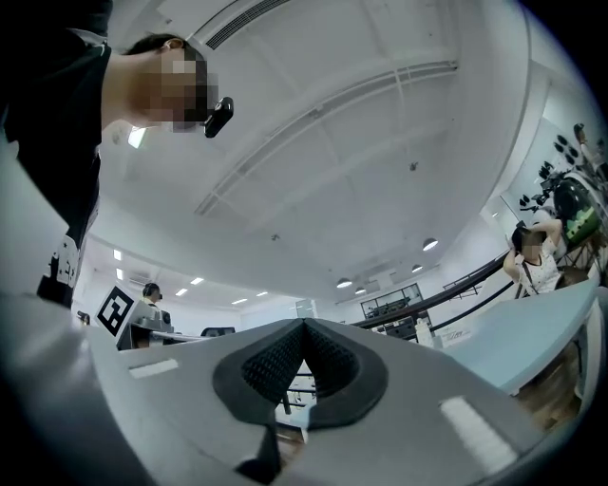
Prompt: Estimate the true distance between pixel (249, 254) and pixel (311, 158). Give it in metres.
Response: 2.61 m.

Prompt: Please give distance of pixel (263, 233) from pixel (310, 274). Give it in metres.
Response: 2.55 m.

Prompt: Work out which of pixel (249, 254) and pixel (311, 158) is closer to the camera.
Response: Pixel (311, 158).

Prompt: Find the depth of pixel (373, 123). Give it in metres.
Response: 1.93 m.

